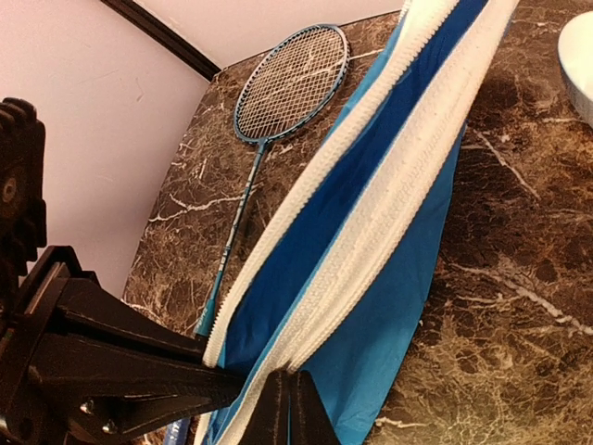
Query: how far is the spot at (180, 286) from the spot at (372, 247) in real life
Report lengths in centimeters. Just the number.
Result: 39.6
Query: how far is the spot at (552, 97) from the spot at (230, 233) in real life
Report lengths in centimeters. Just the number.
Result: 38.3
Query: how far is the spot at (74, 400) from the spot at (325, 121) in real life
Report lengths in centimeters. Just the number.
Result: 35.3
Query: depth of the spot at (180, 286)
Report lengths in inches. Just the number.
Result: 16.6
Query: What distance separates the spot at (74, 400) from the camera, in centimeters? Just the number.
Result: 8.1
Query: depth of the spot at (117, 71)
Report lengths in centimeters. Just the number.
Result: 52.5
